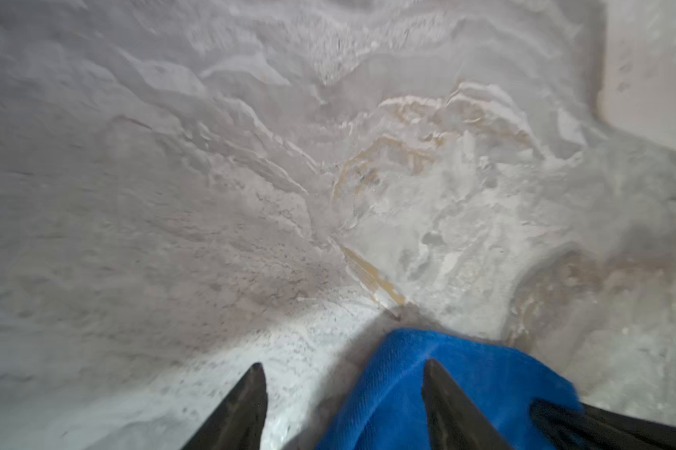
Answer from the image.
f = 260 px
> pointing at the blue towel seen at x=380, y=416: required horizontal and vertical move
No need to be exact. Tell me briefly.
Just 2 cm right and 5 cm down.
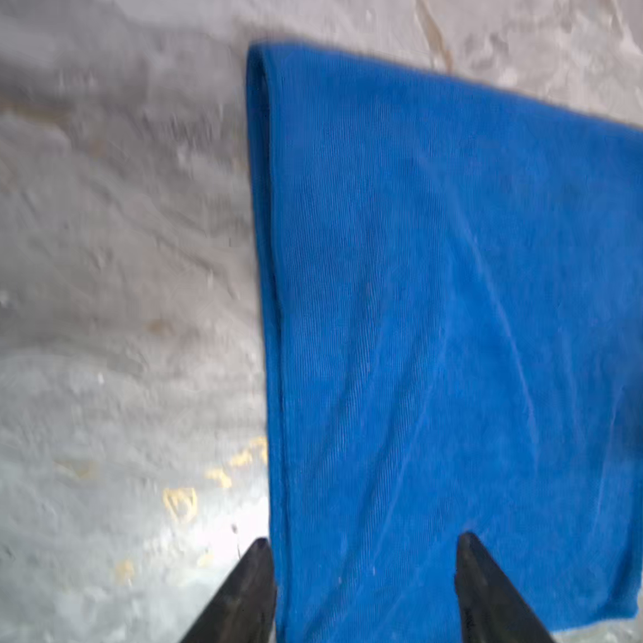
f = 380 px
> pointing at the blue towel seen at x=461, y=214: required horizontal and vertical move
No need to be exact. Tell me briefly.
Just 6 cm right and 5 cm up.
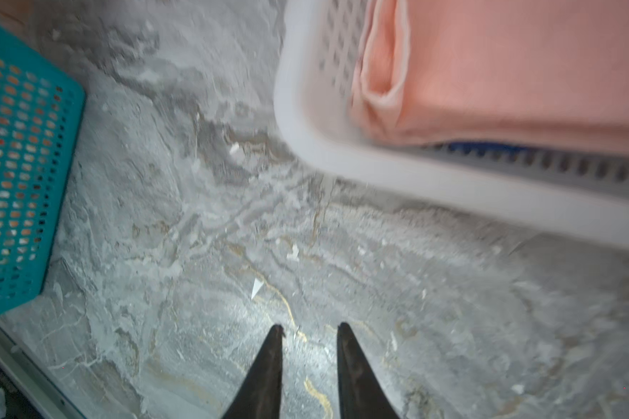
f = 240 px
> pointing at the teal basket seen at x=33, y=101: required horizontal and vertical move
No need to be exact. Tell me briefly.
Just 31 cm left and 6 cm up.
